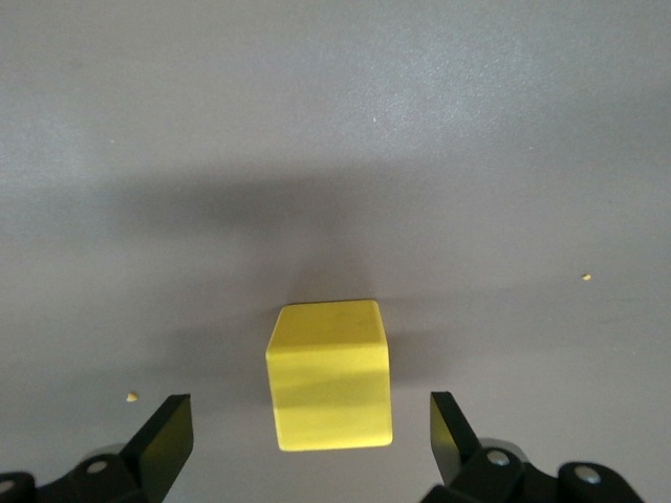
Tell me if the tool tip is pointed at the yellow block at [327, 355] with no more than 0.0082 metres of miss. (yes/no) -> no
